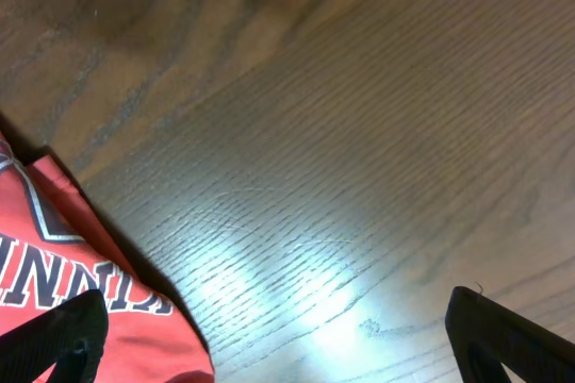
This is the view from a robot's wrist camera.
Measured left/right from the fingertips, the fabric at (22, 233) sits 12.8 cm to the left.
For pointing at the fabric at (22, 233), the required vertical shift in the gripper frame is down.
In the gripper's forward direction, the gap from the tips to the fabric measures 7.7 cm.
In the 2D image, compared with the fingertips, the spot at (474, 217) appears higher.
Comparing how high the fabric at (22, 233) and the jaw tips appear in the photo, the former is higher.
